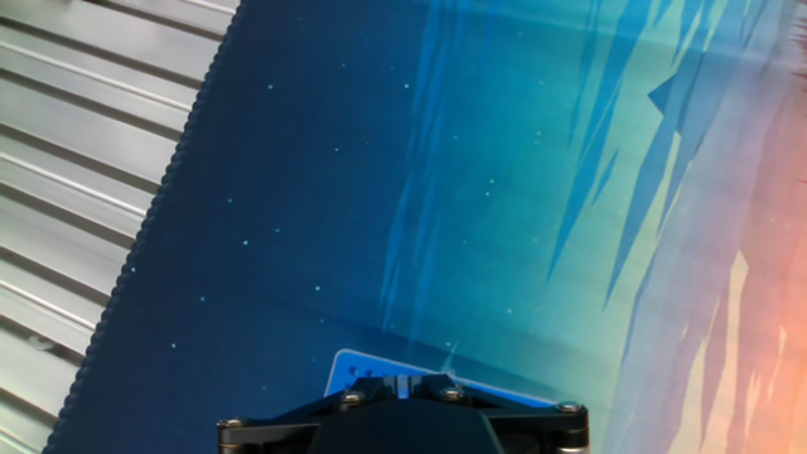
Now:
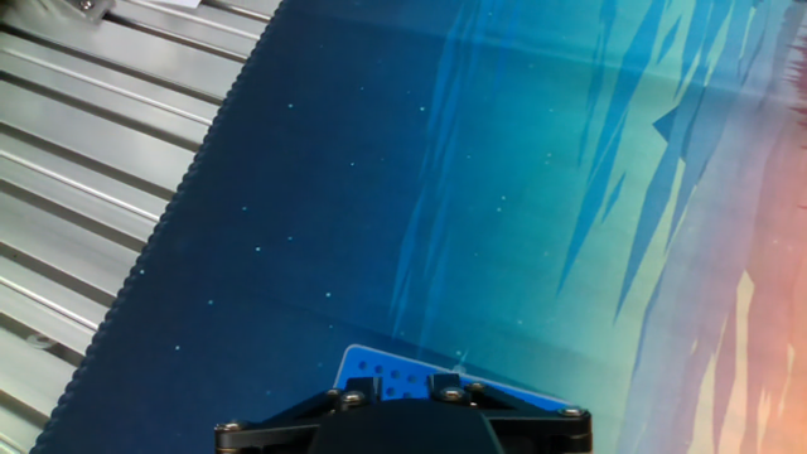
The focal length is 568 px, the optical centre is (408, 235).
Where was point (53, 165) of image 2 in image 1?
[37, 161]
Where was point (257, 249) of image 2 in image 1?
[245, 242]
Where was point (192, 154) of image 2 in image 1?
[174, 143]
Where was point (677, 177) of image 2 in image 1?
[672, 152]
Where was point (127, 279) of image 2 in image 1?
[120, 277]
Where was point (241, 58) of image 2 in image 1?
[218, 36]
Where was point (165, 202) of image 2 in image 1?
[151, 196]
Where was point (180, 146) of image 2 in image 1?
[162, 136]
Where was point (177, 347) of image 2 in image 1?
[173, 345]
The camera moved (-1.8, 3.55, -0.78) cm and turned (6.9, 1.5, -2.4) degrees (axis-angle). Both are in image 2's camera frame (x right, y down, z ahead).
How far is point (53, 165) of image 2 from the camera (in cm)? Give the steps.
Match in image 1: (37, 161)
Lens distortion: small
Corrected for the turn = (37, 161) rotated by (-6.9, -1.5, 2.4) degrees = (21, 213)
Disparity in y = 213 - 165 = 48 px
Pixels from centre = 213 - 235 = -22 px
Depth = (focal length × move down - pixels from centre × move ahead) / disparity = (568 × 3.55 - (-22) × (-0.78)) / 48 = (2016.4 - 17.16) / 48 = 1999.24 / 48 = 41.7 cm
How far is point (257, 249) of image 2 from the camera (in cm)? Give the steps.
Match in image 1: (245, 242)
Lens distortion: small
Corrected for the turn = (245, 242) rotated by (-6.9, -1.5, 2.4) degrees = (226, 304)
Disparity in y = 304 - 249 = 55 px
Pixels from centre = 304 - 235 = 69 px
Depth = (focal length × move down - pixels from centre × move ahead) / disparity = (568 × 3.55 - 69 × (-0.78)) / 55 = (2016.4 - (-53.82)) / 55 = 2070.22 / 55 = 37.6 cm
